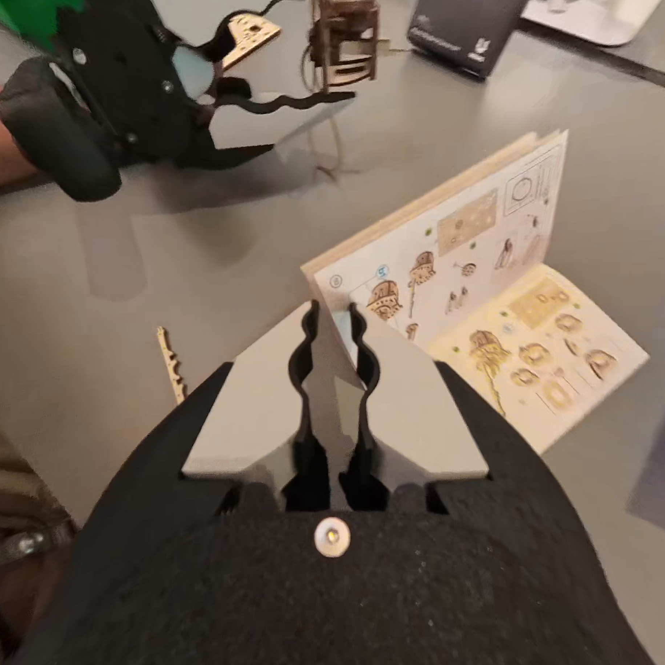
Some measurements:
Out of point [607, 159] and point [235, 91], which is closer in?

point [235, 91]

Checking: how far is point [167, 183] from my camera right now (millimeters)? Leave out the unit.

259

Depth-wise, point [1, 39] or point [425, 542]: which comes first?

point [425, 542]

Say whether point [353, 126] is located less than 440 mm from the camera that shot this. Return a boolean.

true

